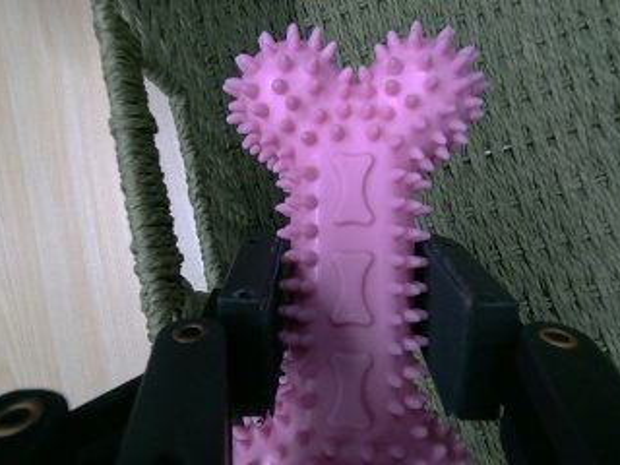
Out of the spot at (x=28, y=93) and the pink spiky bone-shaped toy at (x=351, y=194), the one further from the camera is the spot at (x=28, y=93).
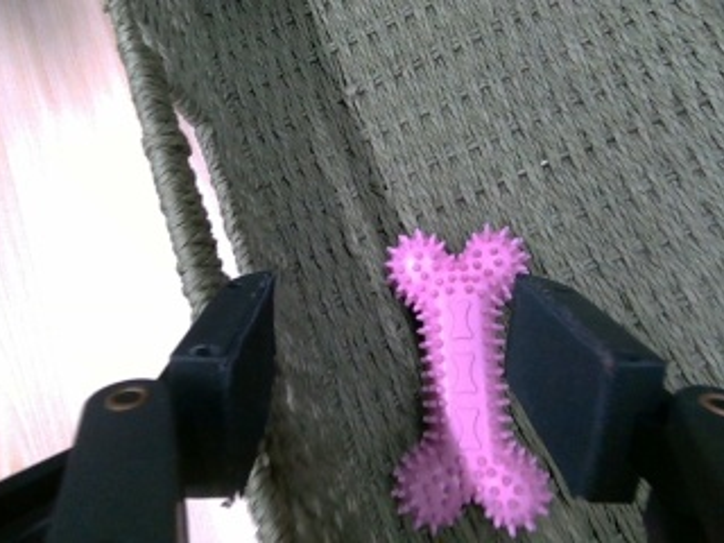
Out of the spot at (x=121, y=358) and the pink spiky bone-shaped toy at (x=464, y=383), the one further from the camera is the spot at (x=121, y=358).
